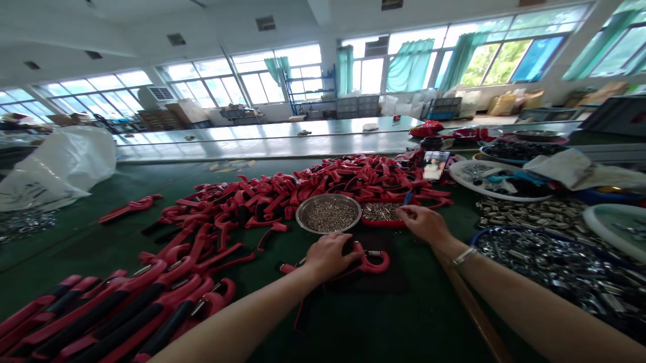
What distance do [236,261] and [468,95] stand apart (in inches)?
248.73

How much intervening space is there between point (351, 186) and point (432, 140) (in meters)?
0.361

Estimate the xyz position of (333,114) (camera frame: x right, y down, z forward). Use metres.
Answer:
(0.176, -2.902, 4.922)

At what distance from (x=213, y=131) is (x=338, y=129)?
15.096 ft

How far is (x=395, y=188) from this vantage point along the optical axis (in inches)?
20.85

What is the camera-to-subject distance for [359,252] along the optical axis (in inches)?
13.40

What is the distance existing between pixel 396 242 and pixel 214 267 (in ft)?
1.447

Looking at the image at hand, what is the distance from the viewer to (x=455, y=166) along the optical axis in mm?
647

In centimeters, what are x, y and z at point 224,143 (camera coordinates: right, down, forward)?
(-437.2, -225.4, 664.5)

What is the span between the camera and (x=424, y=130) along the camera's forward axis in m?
1.124

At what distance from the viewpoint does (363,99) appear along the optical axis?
4.301 metres

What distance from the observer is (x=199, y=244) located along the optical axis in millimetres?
396

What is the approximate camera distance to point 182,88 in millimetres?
5173

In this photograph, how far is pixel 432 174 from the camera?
1.933 feet

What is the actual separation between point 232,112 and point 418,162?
732.6 cm

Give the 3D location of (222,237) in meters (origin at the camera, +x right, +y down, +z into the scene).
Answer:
(-0.279, 0.189, 0.415)

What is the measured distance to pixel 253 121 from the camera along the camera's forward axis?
228.95 inches
